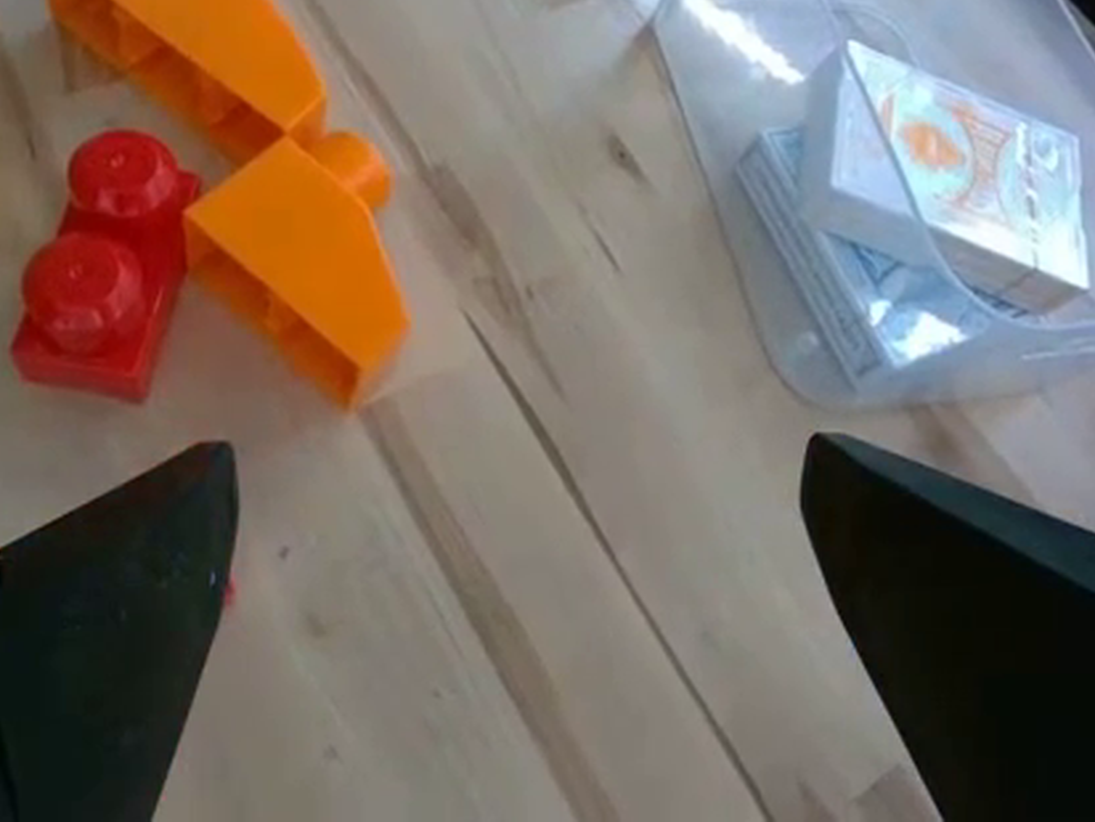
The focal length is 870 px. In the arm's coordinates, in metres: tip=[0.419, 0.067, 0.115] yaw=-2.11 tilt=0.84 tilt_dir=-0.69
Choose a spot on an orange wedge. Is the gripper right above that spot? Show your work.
Orange wedge: pixel (300, 266)
Going straight down, the gripper lands at: (422, 632)
Error right in the picture: about -0.038 m
Error up in the picture: about 0.083 m
Picture right, in the arm's axes = (cos(yaw), sin(yaw)) = (cos(-2.11), sin(-2.11)) = (-0.513, -0.858)
Picture up, in the arm's axes = (-sin(yaw), cos(yaw)) = (0.858, -0.513)
Move = error right * picture right + error up * picture up = -0.038 * (-0.513, -0.858) + 0.083 * (0.858, -0.513) = (0.091, -0.010) m
New position = tip + move = (0.419, 0.067) + (0.091, -0.010) = (0.510, 0.057) m
Length of the move = sqrt(0.091^2 + (-0.010)^2) = 0.092 m
Lined up (within 0.02 m)? 0.092 >= 0.02, so no
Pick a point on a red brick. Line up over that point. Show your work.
Red brick: pixel (99, 266)
Going straight down, the gripper lands at: (422, 632)
Error right in the picture: about -0.084 m
Error up in the picture: about 0.074 m
Picture right, in the arm's axes = (cos(yaw), sin(yaw)) = (cos(-2.11), sin(-2.11)) = (-0.513, -0.858)
Picture up, in the arm's axes = (-sin(yaw), cos(yaw)) = (0.858, -0.513)
Move = error right * picture right + error up * picture up = -0.084 * (-0.513, -0.858) + 0.074 * (0.858, -0.513) = (0.107, 0.034) m
New position = tip + move = (0.419, 0.067) + (0.107, 0.034) = (0.526, 0.101) m
Length of the move = sqrt(0.107^2 + 0.034^2) = 0.112 m
Lined up to begin with (within 0.02 m)? 0.112 >= 0.02, so no
